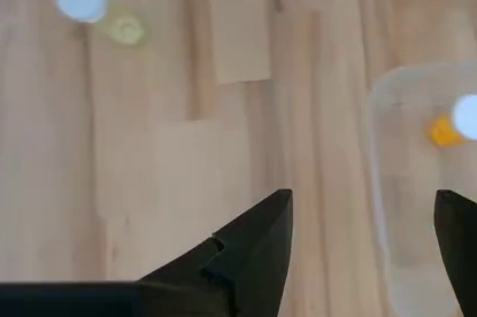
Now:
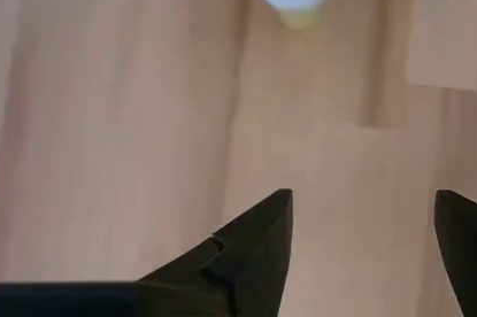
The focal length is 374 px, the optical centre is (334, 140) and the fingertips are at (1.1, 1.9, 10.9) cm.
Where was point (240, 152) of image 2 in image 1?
[103, 161]
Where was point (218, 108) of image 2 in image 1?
[80, 129]
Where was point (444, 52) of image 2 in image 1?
[241, 55]
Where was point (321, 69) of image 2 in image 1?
[152, 81]
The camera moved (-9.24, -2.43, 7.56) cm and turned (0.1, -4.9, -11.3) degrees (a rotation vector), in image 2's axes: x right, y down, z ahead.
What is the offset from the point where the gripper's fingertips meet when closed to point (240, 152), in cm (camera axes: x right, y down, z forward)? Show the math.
In image 1: (103, 161)
Lens distortion: small
Without the rotation = (103, 161) rotated by (-0.1, 4.9, 11.3) degrees = (145, 120)
Disparity in x = 145 − 240 = -95 px
Pixels from centre = 145 − 334 = -189 px
Depth = (focal length × move right − pixels from centre × move ahead) / disparity = (374 × (-9.24) − (-189) × 7.56) / (-95) = (-3455.76 − (-1428.84)) / (-95) = -2026.92 / (-95) = 21.3 cm
Right of the camera = (x − centre x) × depth / focal length = (240 − 334) × 21.3 / 374 = -5.4 cm
Down from the camera = (y − centre y) × depth / focal length = (152 − 140) × 21.3 / 374 = 0.7 cm
From the fingertips = (right, down, depth) − fingertips = (-5.4, 0.7, 21.3) − (1.1, 1.9, 10.9) = (-6.5, -1.2, 10.4) cm
Between the fingers? no
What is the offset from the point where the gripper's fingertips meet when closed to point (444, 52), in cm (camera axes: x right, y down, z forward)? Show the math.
In image 1: (241, 55)
Lens distortion: small
Without the rotation = (241, 55) rotated by (-0.1, 4.9, 11.3) degrees = (292, 44)
Disparity in x = 292 − 444 = -152 px
Pixels from centre = 292 − 334 = -42 px
Depth = (focal length × move right − pixels from centre × move ahead) / disparity = (374 × (-9.24) − (-42) × 7.56) / (-152) = (-3455.76 − (-317.52)) / (-152) = -3138.24 / (-152) = 20.6 cm
Right of the camera = (x − centre x) × depth / focal length = (444 − 334) × 20.6 / 374 = 6.1 cm
Down from the camera = (y − centre y) × depth / focal length = (52 − 140) × 20.6 / 374 = -4.8 cm
From the fingertips = (right, down, depth) − fingertips = (6.1, -4.8, 20.6) − (1.1, 1.9, 10.9) = (5.0, -6.7, 9.7) cm
Between the fingers? no
